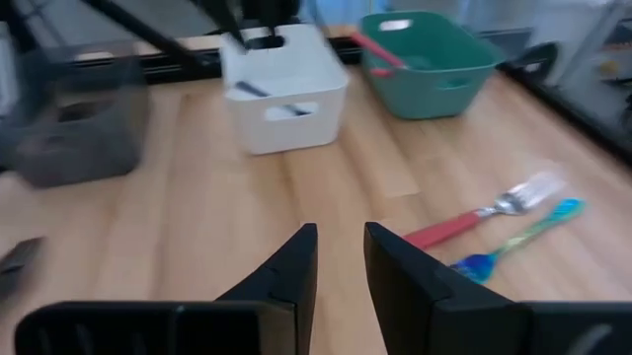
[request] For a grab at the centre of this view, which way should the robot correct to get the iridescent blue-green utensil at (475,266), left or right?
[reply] Right
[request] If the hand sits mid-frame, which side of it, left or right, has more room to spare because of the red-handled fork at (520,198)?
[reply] Left
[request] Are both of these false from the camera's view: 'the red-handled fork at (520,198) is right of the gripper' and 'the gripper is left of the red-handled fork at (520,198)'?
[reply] No
